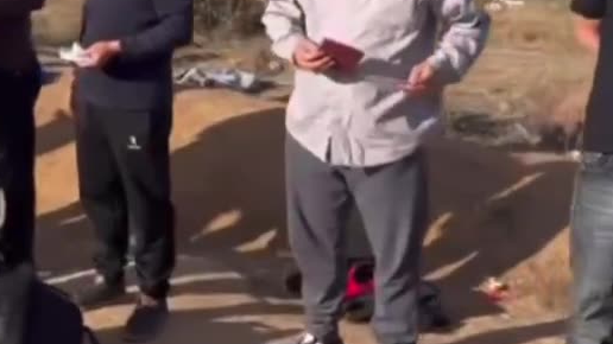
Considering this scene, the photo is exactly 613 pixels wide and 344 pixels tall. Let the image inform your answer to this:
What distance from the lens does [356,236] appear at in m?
6.83

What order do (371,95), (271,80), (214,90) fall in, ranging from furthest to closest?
(271,80) → (214,90) → (371,95)

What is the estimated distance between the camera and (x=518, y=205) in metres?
7.55

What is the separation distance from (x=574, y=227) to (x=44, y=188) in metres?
3.91

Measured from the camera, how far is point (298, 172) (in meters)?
4.97

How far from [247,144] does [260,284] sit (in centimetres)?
159

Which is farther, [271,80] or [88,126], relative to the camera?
[271,80]

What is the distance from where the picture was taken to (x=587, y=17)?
473cm

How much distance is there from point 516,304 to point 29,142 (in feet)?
8.00

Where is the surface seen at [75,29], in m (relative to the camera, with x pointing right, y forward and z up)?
(-2.18, 13.56, 1.35)

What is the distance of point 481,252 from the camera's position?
7.35 m

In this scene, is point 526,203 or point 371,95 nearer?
point 371,95

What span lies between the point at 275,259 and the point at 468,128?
3311 mm

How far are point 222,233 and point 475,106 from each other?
4.10 metres

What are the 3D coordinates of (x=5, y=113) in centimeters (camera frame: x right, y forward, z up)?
(-119, 567, 23)

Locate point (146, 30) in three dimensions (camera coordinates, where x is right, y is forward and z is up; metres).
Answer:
(-0.58, 5.21, 0.51)

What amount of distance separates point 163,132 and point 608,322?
5.62 feet

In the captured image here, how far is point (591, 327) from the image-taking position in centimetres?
482

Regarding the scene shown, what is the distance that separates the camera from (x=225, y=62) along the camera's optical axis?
12.7 meters

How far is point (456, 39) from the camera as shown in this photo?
15.4 feet

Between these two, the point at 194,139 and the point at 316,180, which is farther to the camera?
the point at 194,139

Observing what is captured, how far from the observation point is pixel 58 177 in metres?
8.07

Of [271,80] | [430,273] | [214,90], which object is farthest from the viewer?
[271,80]
